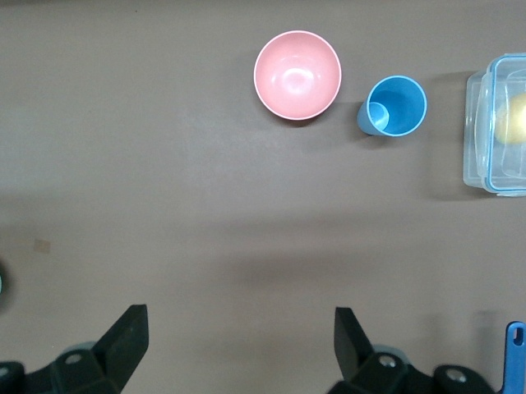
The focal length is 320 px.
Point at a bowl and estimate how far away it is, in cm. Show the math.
Position in the image: (297, 69)
Opposite edges: (266, 106), (328, 43)
Size in the image = sqrt((328 - 266)^2 + (106 - 43)^2) = 88 px
Real size: about 13.5 cm
Distance = focal length * real size / size in the image = 320 * 13.5 / 88 = 49.1 cm
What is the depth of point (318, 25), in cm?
53.6
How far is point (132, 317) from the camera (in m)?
0.135
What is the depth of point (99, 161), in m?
0.563
